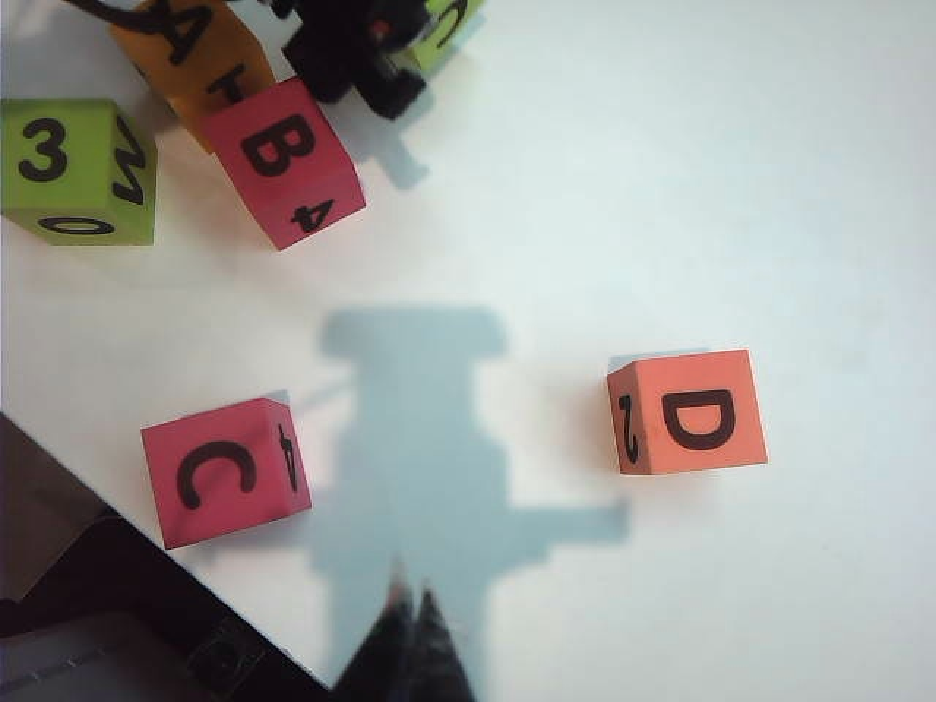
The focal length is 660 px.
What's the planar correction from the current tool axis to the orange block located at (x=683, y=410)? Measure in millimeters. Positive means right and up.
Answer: (95, -92)
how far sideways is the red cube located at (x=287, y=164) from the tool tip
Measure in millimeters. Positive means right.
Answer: -81
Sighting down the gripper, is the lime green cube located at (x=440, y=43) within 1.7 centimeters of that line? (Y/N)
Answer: N
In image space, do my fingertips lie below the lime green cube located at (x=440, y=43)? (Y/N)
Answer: Y
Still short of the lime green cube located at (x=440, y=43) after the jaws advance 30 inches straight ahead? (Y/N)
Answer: N
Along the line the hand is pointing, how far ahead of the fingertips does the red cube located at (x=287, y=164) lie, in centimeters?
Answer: 23.6
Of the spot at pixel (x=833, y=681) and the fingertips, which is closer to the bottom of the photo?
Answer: the spot at pixel (x=833, y=681)
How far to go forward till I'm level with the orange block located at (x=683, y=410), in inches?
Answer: 6.8
